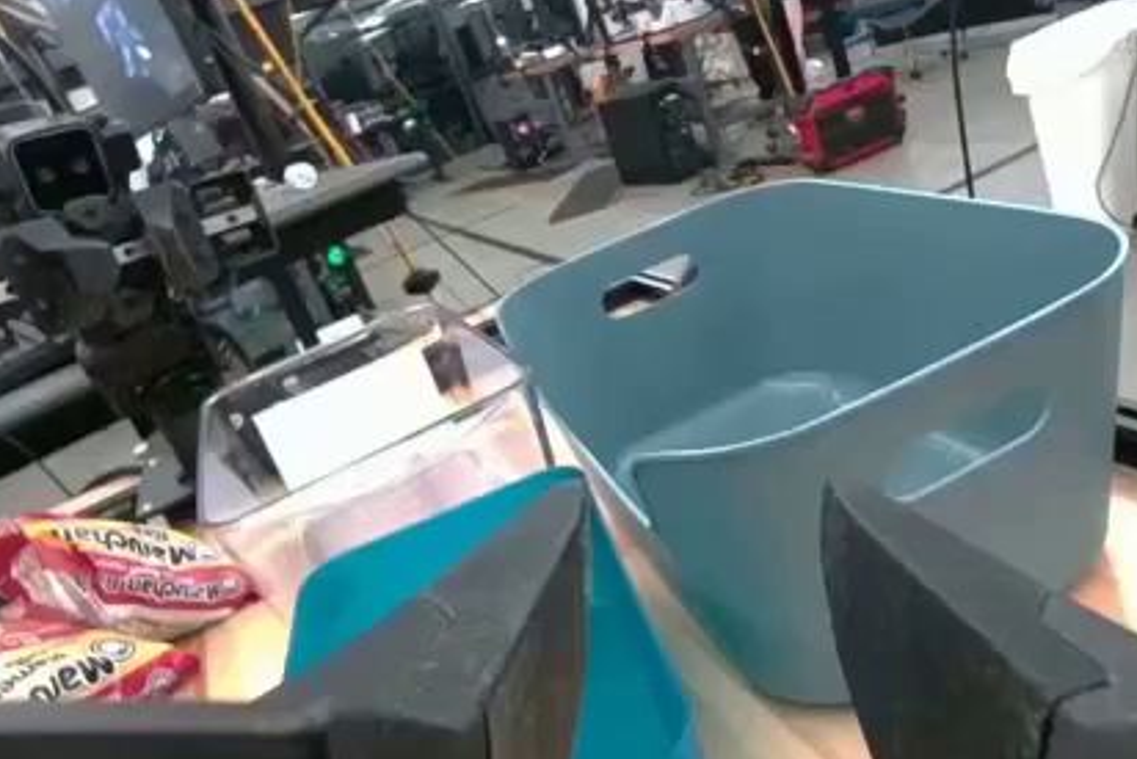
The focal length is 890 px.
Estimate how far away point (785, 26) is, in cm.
386.5
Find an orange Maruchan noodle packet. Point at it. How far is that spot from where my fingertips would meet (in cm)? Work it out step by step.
Where the fingertips would meet: at (719, 509), depth ≈ 10.9 cm
Orange Maruchan noodle packet: at (136, 578), depth ≈ 46.9 cm
Forward = object depth - fingertip depth = 46.9 - 10.9 = 36.0 cm
Right of the fingertips ≈ -27.4 cm
Down from the fingertips ≈ 9.9 cm
Straight-line distance = sqrt(forward^2 + right^2 + down^2) = sqrt(36.0^2 + (-27.4)^2 + 9.9^2) = 46.3 cm
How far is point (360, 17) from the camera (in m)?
4.833
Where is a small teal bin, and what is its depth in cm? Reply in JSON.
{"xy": [878, 343], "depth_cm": 46.2}
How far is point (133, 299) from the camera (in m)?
0.545
